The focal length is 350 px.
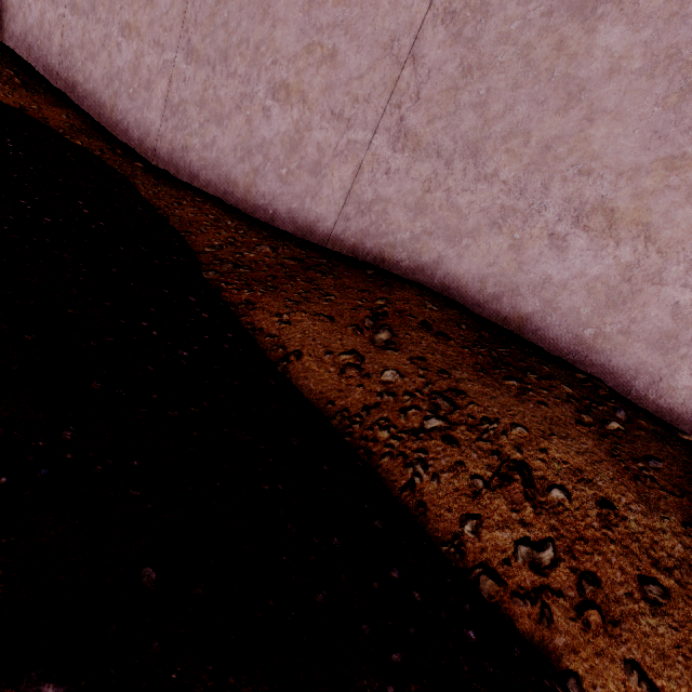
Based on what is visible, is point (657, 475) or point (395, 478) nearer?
point (395, 478)

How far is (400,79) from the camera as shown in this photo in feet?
12.1

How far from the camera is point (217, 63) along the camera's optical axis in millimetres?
5004

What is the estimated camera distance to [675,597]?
1.53m

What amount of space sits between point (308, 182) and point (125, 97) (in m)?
4.59

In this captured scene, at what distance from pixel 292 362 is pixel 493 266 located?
2.27 metres

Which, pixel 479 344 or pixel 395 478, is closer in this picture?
pixel 395 478

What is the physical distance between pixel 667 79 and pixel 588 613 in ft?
12.1

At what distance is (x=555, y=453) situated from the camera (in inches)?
76.6

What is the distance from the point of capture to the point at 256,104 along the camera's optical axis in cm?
472

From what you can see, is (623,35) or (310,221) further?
(310,221)

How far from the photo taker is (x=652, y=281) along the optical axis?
2.82 metres

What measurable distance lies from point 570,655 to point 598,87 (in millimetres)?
3880

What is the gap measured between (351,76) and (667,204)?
340cm

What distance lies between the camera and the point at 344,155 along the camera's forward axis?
4.12 meters

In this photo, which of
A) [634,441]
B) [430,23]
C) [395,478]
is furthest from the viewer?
[430,23]

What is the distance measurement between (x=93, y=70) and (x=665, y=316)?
981 cm

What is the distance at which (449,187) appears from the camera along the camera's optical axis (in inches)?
140

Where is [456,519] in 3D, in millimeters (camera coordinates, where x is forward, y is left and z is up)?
(1706, -546, -856)

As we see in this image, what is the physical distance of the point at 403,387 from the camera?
228cm

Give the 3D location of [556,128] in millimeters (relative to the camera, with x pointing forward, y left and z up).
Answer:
(3041, -1848, 1915)

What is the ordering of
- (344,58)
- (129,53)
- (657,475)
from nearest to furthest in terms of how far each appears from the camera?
(657,475) → (344,58) → (129,53)

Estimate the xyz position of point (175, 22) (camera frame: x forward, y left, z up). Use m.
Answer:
(5.36, 2.64, 5.02)
